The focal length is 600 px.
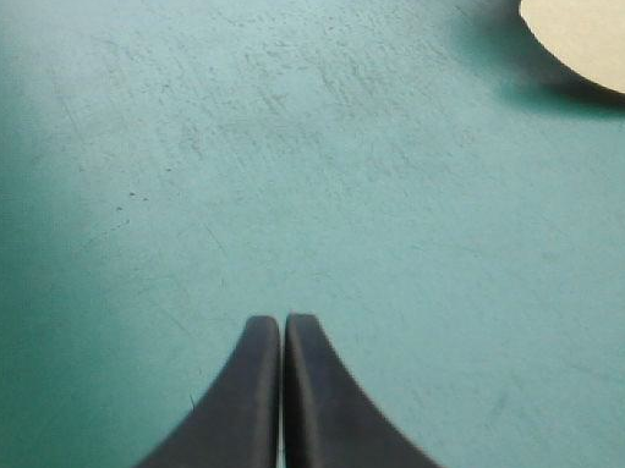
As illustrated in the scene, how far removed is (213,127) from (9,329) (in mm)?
191

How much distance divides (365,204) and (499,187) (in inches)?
3.47

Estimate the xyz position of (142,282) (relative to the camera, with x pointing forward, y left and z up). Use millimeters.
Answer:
(343, 97, -28)

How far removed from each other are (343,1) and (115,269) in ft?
1.10

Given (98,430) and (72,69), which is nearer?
(98,430)

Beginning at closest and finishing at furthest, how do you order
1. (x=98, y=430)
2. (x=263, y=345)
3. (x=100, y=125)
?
(x=263, y=345) < (x=98, y=430) < (x=100, y=125)

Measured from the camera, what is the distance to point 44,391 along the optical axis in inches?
11.83

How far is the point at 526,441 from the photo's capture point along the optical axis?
0.955 ft

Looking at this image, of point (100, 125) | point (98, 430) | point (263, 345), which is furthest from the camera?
point (100, 125)

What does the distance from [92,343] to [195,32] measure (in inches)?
11.90

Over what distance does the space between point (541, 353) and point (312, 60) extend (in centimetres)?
28.5

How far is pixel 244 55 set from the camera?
0.49 meters

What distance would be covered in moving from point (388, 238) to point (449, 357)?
0.08 m

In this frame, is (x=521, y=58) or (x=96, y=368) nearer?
(x=96, y=368)

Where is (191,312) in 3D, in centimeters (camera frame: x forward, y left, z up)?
(33.1, 6.6, -4.3)

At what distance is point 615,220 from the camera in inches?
14.98

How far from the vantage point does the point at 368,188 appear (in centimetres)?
39.3

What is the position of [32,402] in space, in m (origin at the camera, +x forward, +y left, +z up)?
(0.297, 0.137, -0.082)

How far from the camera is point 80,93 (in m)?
0.45

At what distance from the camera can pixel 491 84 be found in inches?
18.34

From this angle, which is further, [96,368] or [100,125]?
[100,125]

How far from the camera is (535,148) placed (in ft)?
1.38

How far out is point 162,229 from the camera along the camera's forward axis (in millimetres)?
368
